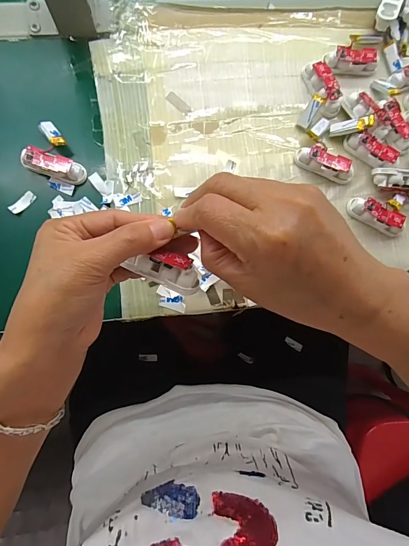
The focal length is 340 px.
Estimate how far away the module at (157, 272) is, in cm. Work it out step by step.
Endpoints: (127, 259), (197, 290)
Physical size: about 5.3 cm
Size in pixels = sqrt((197 - 127)^2 + (290 - 259)^2) = 77 px
Distance = focal length * physical size / size in pixels = 340 * 5.3 / 77 = 23.4 cm
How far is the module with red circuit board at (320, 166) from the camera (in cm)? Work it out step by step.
Endpoints: (296, 151), (352, 175)
Physical size: about 6.3 cm
Size in pixels = sqrt((352 - 296)^2 + (175 - 151)^2) = 61 px
Distance = focal length * physical size / size in pixels = 340 * 6.3 / 61 = 35.1 cm
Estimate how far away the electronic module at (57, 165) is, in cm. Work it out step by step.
Endpoints: (20, 155), (87, 177)
Physical size: about 6.9 cm
Size in pixels = sqrt((87 - 20)^2 + (177 - 155)^2) = 71 px
Distance = focal length * physical size / size in pixels = 340 * 6.9 / 71 = 33.0 cm
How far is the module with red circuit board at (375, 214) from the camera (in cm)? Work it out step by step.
Endpoints: (348, 201), (403, 229)
Physical size: about 6.4 cm
Size in pixels = sqrt((403 - 348)^2 + (229 - 201)^2) = 62 px
Distance = focal length * physical size / size in pixels = 340 * 6.4 / 62 = 35.1 cm
